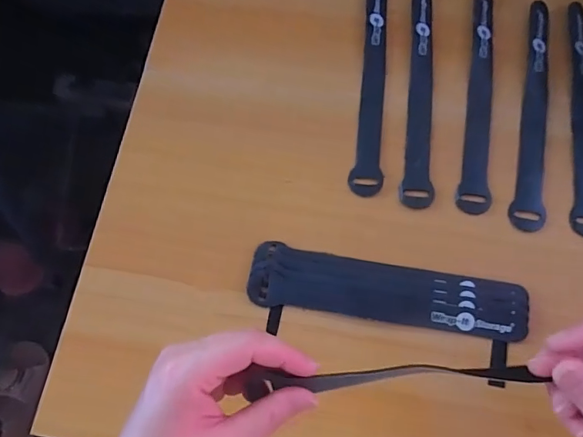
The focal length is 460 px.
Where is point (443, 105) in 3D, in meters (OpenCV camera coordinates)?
(0.127, -0.095, 0.376)

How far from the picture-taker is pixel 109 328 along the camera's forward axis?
389mm

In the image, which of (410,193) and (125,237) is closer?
(410,193)

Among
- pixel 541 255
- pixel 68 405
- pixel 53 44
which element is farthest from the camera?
pixel 53 44

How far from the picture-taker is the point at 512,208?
1.121ft

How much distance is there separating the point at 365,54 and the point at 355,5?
0.053m

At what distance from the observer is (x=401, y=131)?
37.3 cm

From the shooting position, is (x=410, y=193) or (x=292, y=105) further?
(x=292, y=105)

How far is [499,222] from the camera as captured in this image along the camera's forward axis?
34.0 centimetres

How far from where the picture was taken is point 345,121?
38.6 centimetres

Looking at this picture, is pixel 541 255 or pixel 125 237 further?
pixel 125 237

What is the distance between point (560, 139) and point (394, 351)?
213 millimetres

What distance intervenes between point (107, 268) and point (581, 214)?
0.372 metres

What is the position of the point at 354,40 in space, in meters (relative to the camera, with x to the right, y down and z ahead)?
(0.057, -0.158, 0.408)

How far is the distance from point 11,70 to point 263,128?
80.9 centimetres

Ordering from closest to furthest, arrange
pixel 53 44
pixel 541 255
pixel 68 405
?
1. pixel 541 255
2. pixel 68 405
3. pixel 53 44

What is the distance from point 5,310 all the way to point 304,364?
29.53 inches

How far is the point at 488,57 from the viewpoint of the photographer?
383mm

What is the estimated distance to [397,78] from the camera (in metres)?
0.389

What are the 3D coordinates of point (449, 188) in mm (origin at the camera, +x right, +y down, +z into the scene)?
(124, -23, 352)

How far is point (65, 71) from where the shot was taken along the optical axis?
3.446 feet

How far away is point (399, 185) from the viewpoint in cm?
35.8

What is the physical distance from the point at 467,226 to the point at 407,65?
5.93 inches
